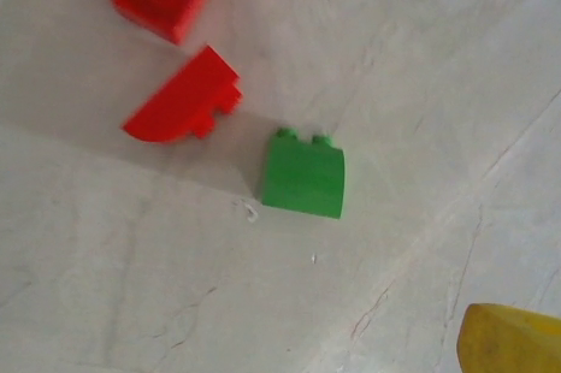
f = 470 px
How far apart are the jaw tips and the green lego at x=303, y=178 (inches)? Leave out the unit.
4.0
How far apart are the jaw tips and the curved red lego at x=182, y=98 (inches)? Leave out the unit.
4.3
